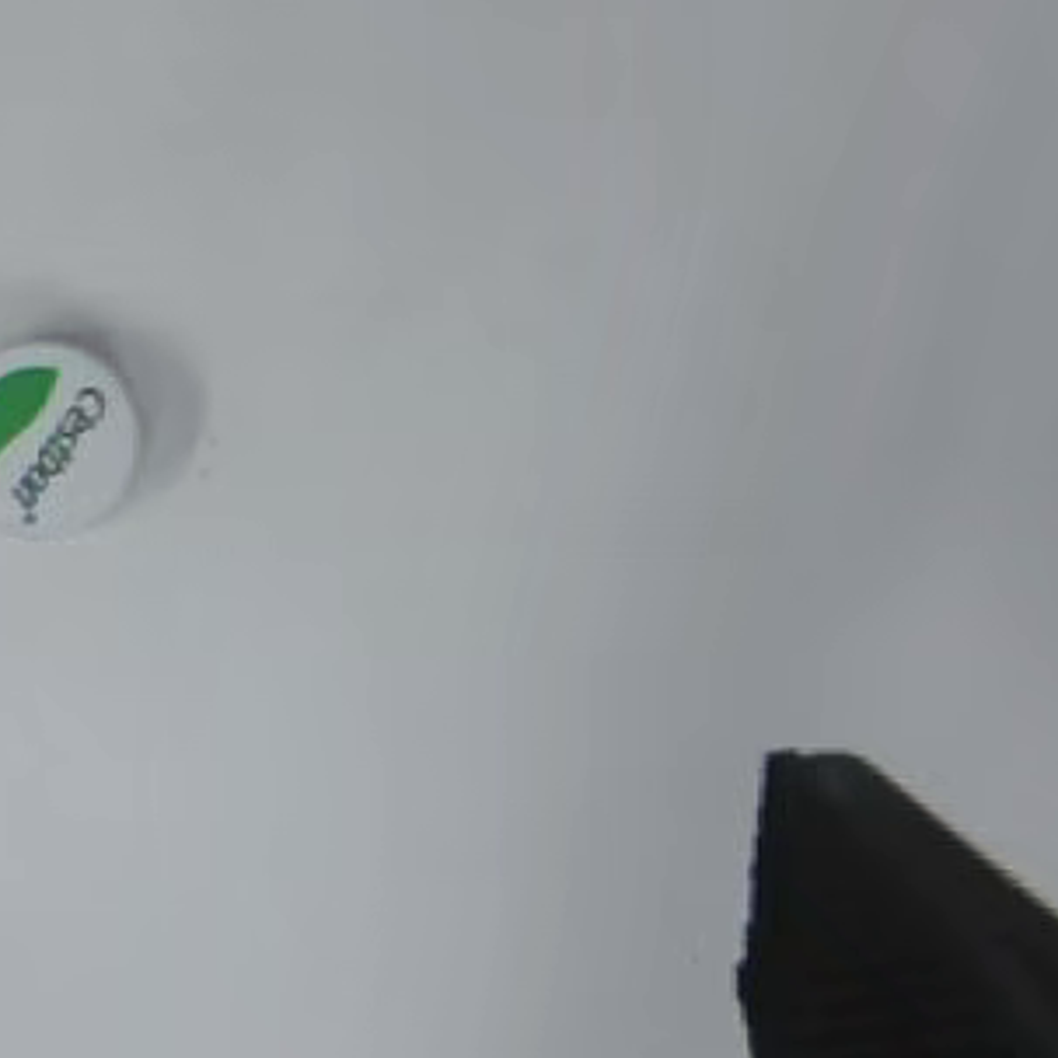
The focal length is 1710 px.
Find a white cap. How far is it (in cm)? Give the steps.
Location: (43, 417)
Edges: (45, 343), (45, 535)
Size in the image = 535 - 343 = 192 px
Actual size ≈ 2.9 cm
Distance = focal length × actual size / size in the image = 1710 × 2.9 / 192 = 25.8 cm
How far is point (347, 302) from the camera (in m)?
0.273
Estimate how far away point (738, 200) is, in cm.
27.4
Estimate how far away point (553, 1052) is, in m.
0.290
